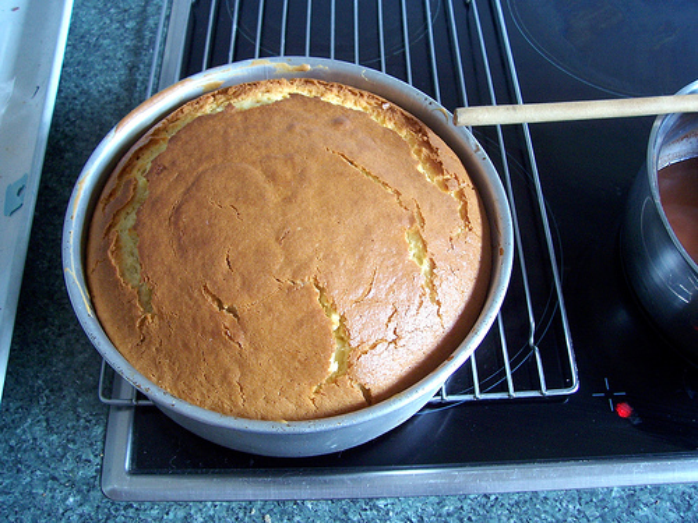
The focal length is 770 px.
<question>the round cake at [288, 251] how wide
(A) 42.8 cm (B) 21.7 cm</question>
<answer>B</answer>
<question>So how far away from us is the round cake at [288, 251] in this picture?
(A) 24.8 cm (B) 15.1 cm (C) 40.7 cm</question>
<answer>C</answer>
